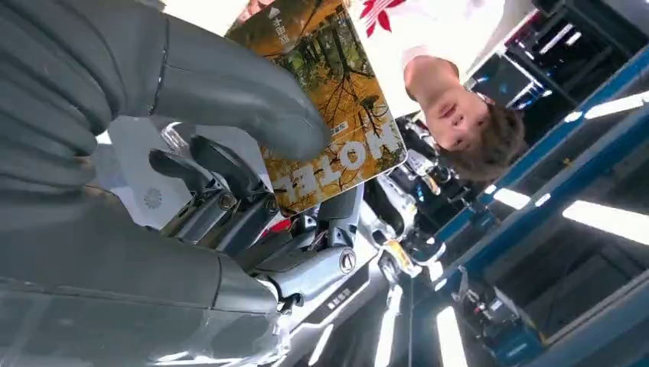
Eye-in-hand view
In terms of distance from the camera, by what margin does the spot at (525, 323) exceed the spot at (158, 183)?

0.6 m

What's the camera depth reading for the spot at (392, 198)?

1.9 m

What's the distance to the spot at (171, 206) from the camera position?

1.4 m

I'm wondering how far the spot at (392, 198) is from the spot at (613, 151).

2.6 m

Verify: the spot at (630, 134) has smaller depth from the camera than the spot at (166, 208). Write 1 for yes and 0 for no.

0

Can you tell how far the spot at (613, 151) is from the camera?

3.1 m

